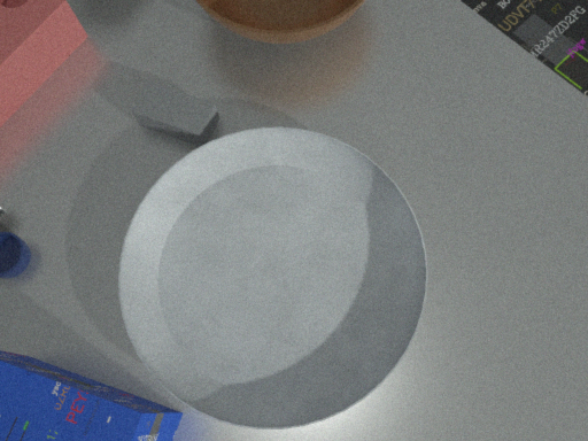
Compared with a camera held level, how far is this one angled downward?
71°.
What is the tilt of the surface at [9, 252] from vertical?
90°.
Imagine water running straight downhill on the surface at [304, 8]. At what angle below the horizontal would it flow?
0°.
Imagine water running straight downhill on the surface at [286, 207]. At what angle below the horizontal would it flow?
0°.
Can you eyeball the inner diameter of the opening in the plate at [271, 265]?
7.9 inches.
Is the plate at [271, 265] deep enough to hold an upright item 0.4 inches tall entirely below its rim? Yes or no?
Yes.
